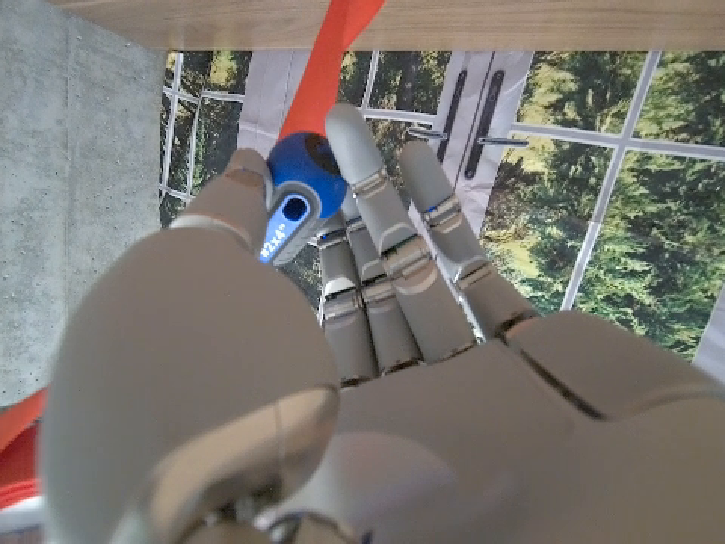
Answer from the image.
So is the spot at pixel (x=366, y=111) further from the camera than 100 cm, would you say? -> No
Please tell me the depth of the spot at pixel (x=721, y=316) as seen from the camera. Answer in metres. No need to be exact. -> 0.34 m
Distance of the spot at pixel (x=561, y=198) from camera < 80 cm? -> Yes
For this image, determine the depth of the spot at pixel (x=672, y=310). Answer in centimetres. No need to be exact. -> 35 cm
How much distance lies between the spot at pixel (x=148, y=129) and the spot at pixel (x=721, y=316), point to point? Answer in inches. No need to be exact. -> 42 in
